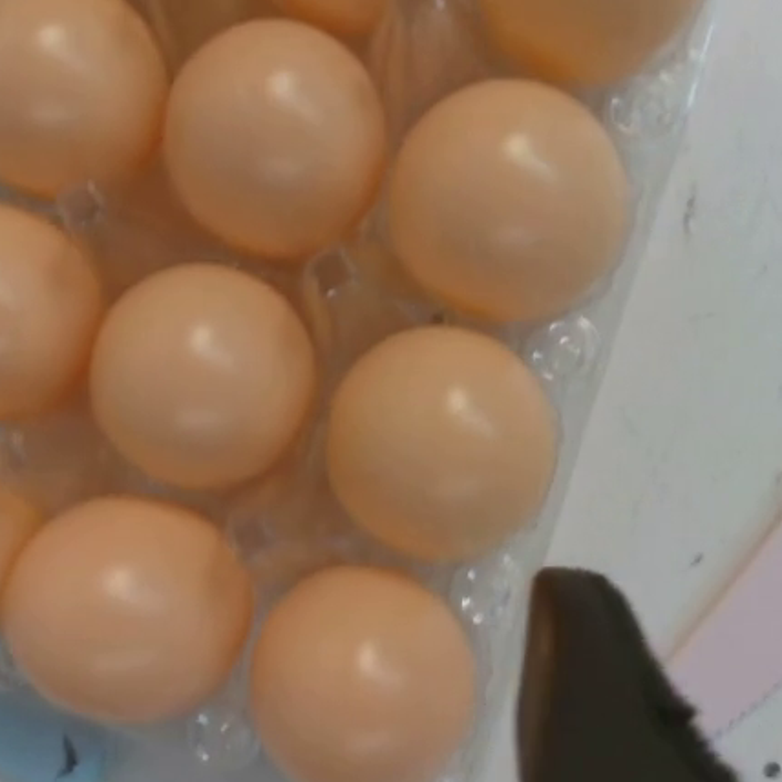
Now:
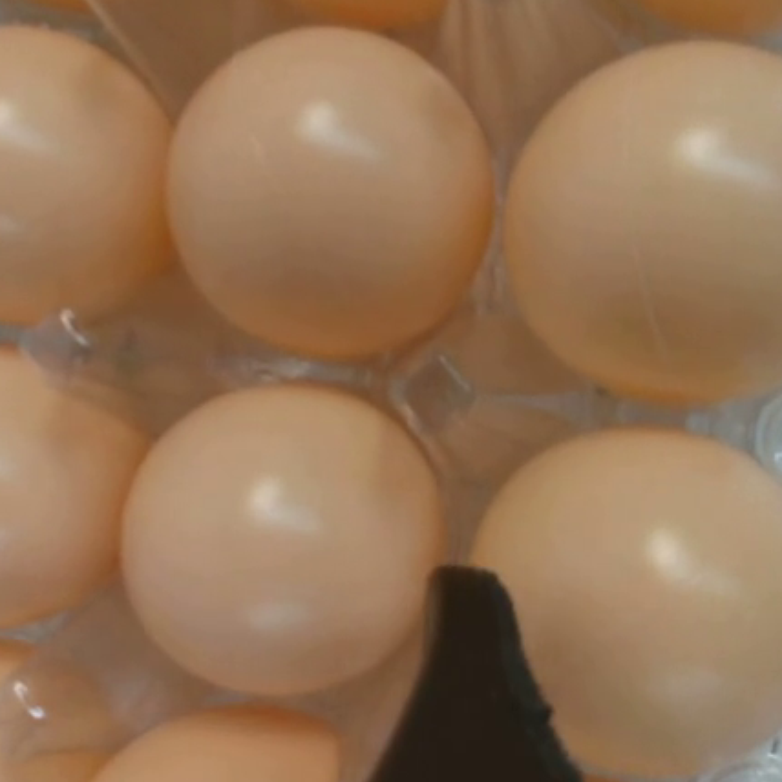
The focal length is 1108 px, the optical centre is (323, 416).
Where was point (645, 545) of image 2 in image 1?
[448, 397]
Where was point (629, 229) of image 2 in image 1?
[469, 193]
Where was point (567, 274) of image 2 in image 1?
[426, 218]
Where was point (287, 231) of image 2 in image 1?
[245, 157]
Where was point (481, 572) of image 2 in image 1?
on the gripper
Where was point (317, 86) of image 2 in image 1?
[280, 62]
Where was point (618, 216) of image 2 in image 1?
[463, 184]
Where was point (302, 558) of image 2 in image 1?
[222, 379]
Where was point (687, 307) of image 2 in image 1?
[497, 250]
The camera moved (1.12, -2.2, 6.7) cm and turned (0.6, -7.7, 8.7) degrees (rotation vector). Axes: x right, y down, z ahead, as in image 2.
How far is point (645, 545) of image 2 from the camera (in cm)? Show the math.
Same point in image 1: (448, 397)
Lens distortion: small
With the camera's turn undone = (448, 397) rotated by (-0.6, 7.7, -8.7) degrees = (598, 378)
Shift in y = 378 - 545 = -167 px
Pixels from centre = 378 - 416 = -38 px
Depth = (focal length * move down - pixels from centre * move ahead) / shift = (1108 * (-2.2) - (-38) * 6.7) / (-167) = (-2437.6 - (-254.6)) / (-167) = -2183 / (-167) = 13.1 cm
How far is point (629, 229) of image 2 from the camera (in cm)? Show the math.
Same point in image 1: (469, 193)
Lens distortion: small
With the camera's turn undone = (469, 193) rotated by (-0.6, 7.7, -8.7) degrees = (587, 168)
Shift in y = 168 - 229 = -61 px
Pixels from centre = 168 - 416 = -248 px
Depth = (focal length * move down - pixels from centre * move ahead) / shift = (1108 * (-2.2) - (-248) * 6.7) / (-61) = (-2437.6 - (-1661.6)) / (-61) = -776 / (-61) = 12.7 cm
